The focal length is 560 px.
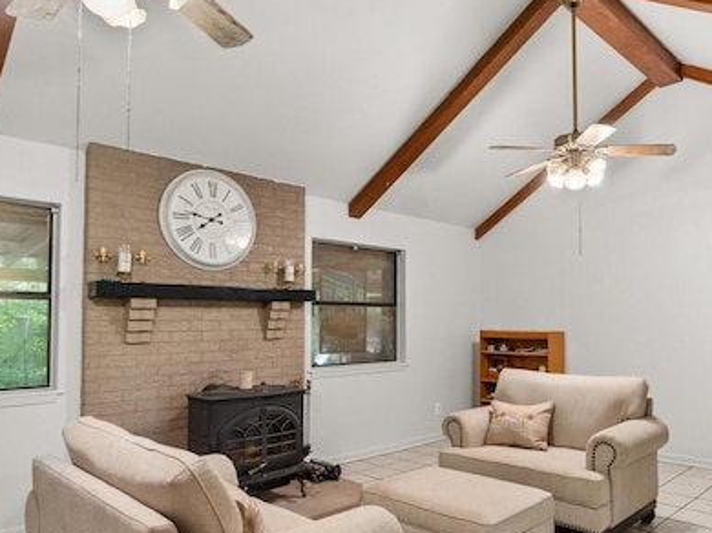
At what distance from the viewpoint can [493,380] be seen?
6.45 metres

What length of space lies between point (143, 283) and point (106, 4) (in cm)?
228

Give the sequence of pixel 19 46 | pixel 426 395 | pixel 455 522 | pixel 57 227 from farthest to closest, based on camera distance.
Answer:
pixel 426 395
pixel 57 227
pixel 19 46
pixel 455 522

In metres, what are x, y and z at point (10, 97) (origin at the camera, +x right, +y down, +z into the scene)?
(-2.03, -0.99, 3.79)

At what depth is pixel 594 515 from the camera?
2.92 metres

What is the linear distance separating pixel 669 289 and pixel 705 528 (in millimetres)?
2500

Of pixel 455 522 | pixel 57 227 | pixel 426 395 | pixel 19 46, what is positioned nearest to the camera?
pixel 455 522

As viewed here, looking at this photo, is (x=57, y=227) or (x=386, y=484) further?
(x=57, y=227)

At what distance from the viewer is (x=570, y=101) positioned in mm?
5239

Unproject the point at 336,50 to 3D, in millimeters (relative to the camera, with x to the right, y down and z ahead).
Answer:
(-102, -1490, 4067)

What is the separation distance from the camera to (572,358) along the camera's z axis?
5.89 m

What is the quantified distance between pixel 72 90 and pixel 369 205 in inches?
104

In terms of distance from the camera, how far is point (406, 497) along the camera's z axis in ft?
9.25

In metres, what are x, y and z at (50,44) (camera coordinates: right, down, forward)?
(-1.69, -1.24, 3.58)

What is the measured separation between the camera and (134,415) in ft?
13.9

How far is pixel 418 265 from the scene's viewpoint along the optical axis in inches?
251

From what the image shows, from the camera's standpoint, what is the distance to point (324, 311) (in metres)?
5.71

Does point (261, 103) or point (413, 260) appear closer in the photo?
point (261, 103)

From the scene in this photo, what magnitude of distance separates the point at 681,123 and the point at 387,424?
14.0 feet

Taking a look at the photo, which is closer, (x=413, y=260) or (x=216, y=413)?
(x=216, y=413)

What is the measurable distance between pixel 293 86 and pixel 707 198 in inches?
152

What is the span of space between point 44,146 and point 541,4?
3.57m

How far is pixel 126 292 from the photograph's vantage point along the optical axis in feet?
13.5
